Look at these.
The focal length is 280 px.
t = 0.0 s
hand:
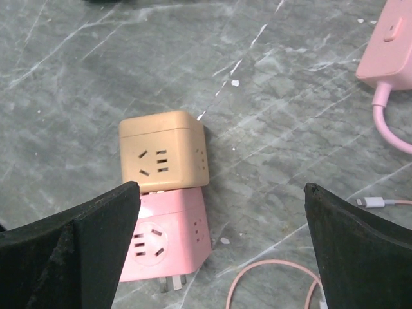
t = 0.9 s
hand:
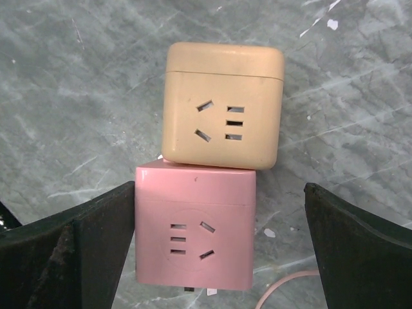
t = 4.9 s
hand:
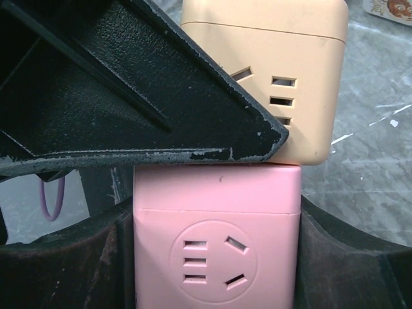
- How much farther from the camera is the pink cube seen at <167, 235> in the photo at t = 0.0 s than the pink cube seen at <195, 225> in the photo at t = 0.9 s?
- 0.065 m
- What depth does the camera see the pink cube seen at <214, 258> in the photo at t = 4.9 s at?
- 0.095 m
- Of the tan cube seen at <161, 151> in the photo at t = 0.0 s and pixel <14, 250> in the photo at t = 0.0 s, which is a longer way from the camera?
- the tan cube seen at <161, 151> in the photo at t = 0.0 s
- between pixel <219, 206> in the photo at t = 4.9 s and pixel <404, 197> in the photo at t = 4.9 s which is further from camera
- pixel <404, 197> in the photo at t = 4.9 s
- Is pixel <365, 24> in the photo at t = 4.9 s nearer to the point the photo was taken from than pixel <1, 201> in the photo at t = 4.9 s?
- yep
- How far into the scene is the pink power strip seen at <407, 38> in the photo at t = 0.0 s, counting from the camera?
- 0.181 m
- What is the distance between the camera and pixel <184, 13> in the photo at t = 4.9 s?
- 0.093 m
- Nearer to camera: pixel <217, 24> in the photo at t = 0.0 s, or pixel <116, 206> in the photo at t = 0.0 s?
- pixel <116, 206> in the photo at t = 0.0 s
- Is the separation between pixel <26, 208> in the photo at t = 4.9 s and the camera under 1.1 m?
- yep
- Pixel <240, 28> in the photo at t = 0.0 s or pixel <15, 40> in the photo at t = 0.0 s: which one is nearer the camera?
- pixel <240, 28> in the photo at t = 0.0 s
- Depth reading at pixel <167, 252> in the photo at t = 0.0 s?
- 0.199 m
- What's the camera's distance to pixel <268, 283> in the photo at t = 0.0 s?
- 0.236 m
